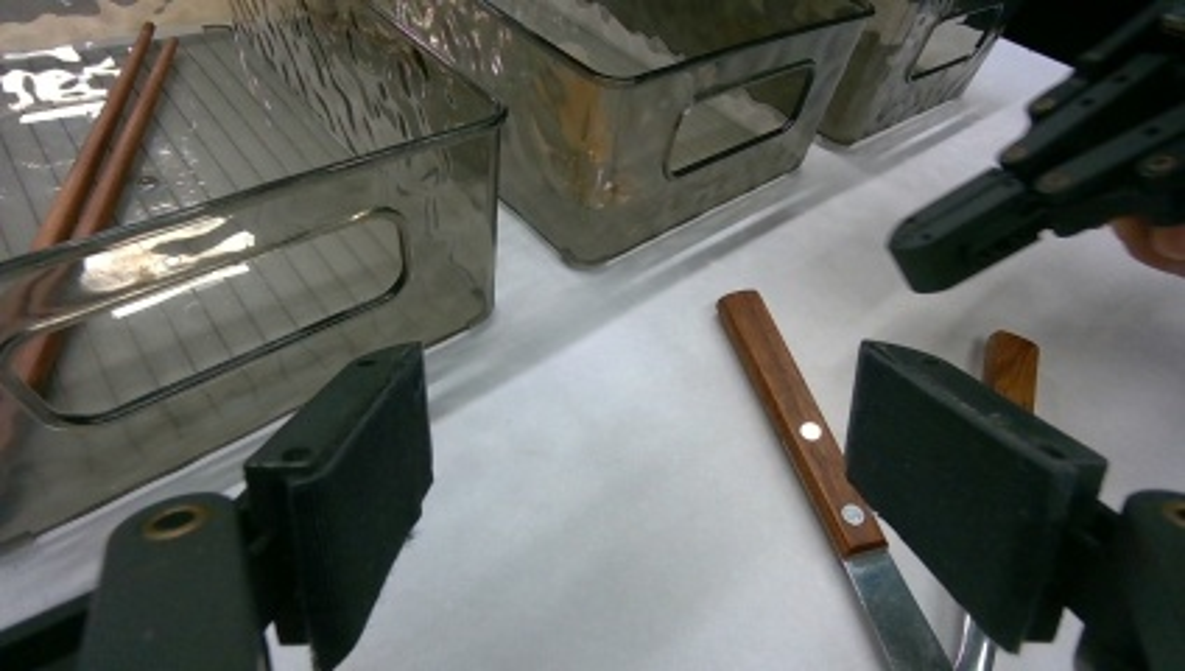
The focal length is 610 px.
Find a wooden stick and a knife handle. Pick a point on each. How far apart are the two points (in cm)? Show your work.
Wooden stick: at (71, 205), depth ≈ 20.8 cm
Knife handle: at (764, 353), depth ≈ 20.3 cm
Difference in the image plane ≈ 24.3 cm
Depth difference = 20.8 - 20.3 = 0.5 cm
Distance = √(difference in the image plane² + depth difference²) = √(24.3² + 0.5²) = 24.3 cm
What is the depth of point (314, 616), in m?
0.067
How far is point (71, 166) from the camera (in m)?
0.233
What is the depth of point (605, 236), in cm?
22.4
